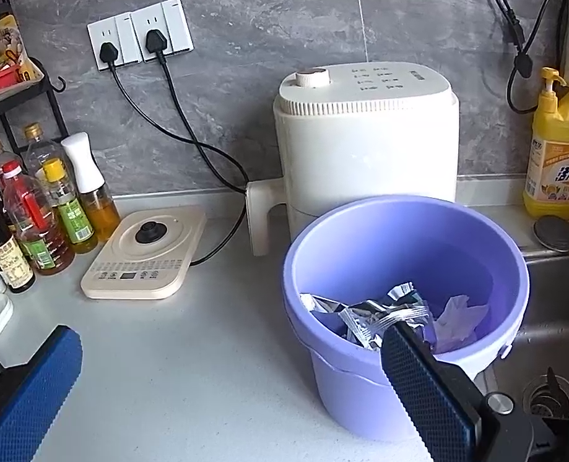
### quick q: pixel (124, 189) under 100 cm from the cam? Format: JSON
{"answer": true}

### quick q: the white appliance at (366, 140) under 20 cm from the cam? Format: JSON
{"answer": false}

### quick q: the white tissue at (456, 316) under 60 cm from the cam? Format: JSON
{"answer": true}

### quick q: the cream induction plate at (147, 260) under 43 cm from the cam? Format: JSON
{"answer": false}

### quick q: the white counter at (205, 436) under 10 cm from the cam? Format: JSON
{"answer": false}

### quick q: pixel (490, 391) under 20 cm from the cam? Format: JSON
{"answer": false}

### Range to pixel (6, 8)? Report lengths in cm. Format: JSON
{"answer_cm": 44.2}

